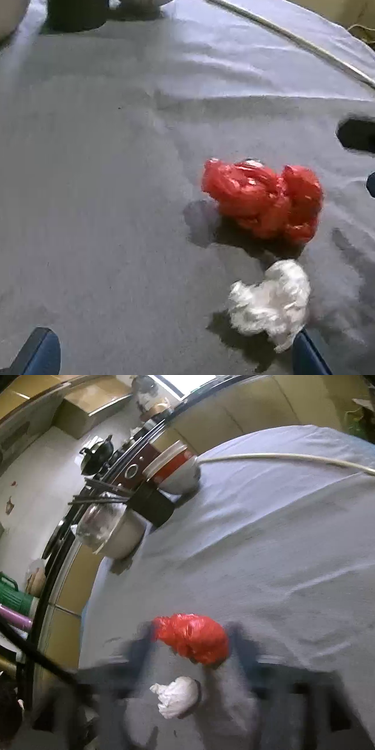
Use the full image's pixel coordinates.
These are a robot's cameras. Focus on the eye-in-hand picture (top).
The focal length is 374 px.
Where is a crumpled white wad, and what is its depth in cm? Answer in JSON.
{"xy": [272, 305], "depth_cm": 19.3}
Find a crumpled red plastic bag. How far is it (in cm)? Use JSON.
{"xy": [263, 199], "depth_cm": 22.8}
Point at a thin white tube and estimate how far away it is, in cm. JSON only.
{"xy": [296, 38], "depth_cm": 44.5}
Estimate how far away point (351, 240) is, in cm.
26.9
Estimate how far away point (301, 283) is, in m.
0.196
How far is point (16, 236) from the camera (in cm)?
22.0
